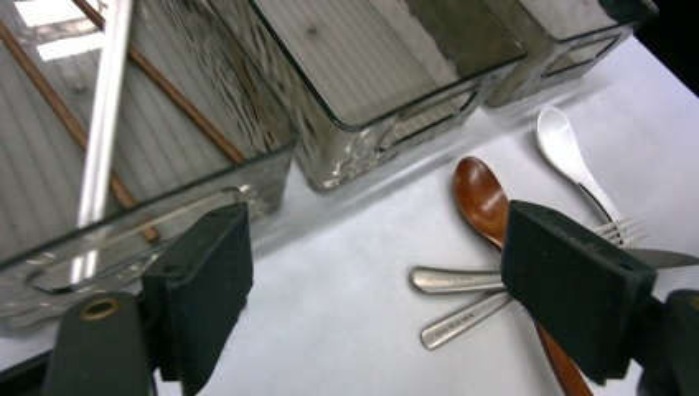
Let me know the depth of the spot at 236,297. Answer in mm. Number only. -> 89
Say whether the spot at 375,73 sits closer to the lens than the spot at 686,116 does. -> Yes.
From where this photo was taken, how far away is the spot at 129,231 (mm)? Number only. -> 138
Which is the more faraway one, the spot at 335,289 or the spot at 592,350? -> spot at 335,289
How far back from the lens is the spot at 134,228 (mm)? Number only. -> 138
